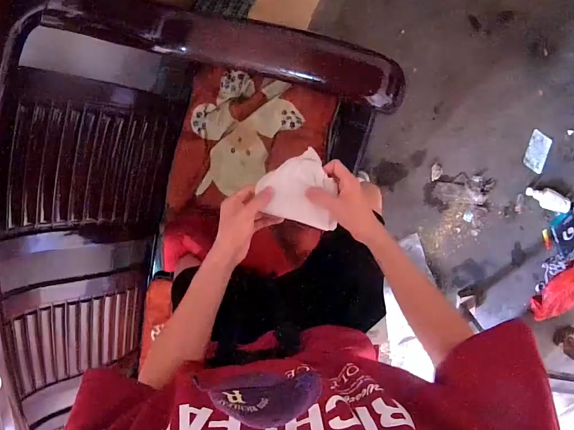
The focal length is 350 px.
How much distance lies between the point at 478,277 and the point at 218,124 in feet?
3.52

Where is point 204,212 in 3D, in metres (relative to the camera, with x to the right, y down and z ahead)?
(-0.216, -0.007, 0.910)

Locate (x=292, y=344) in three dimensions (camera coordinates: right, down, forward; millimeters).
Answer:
(8, 189, 490)

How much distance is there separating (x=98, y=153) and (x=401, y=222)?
99.3 cm

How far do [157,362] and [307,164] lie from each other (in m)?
0.36

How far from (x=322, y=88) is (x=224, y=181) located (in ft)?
1.13

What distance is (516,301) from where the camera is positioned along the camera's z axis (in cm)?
117.3

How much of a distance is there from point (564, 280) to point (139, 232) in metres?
1.58

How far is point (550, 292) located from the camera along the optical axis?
1.12 meters

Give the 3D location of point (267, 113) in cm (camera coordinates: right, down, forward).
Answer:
(-4.6, -24.1, 80.9)

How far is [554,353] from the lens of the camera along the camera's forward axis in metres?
1.08

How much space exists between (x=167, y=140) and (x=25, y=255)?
45.8 cm

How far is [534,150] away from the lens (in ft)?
3.53

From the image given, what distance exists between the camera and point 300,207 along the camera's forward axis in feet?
1.80

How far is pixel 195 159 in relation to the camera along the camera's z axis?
0.90 m

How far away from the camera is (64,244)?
677 mm

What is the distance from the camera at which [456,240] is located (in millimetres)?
1197

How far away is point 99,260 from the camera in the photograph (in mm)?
776
